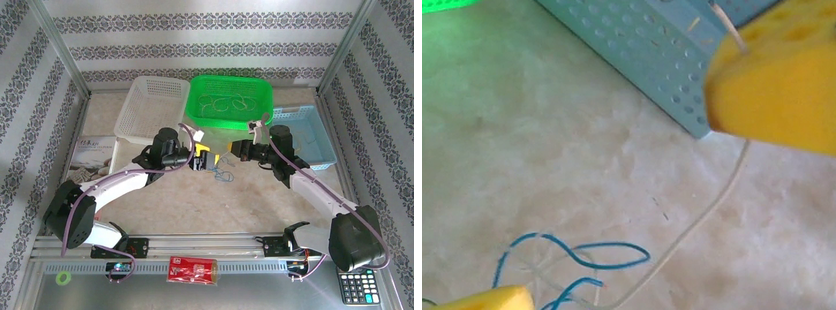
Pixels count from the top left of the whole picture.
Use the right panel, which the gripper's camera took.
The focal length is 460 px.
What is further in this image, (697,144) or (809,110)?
(697,144)

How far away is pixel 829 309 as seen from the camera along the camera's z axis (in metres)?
0.386

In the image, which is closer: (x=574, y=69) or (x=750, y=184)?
(x=574, y=69)

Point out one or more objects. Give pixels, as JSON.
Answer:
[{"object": "cream wire", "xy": [686, 234]}]

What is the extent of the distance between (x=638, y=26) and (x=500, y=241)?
204 mm

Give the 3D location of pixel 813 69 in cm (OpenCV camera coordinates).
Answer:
(4.5, -2.1, 10.5)

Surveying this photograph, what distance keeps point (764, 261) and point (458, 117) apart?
0.877 ft

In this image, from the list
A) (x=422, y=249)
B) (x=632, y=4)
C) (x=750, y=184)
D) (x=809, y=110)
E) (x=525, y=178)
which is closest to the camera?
(x=809, y=110)

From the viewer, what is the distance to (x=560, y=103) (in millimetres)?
373

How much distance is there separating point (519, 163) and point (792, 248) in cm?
25.4

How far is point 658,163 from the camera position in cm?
38.8

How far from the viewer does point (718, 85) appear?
0.116m

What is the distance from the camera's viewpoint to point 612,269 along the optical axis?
0.314m

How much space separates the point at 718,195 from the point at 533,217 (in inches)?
6.70

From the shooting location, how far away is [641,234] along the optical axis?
34.0 cm

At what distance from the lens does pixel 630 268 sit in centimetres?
32.0

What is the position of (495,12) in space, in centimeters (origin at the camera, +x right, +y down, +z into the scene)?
(-11.2, -12.1, 39.4)

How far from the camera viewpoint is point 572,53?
41.1cm
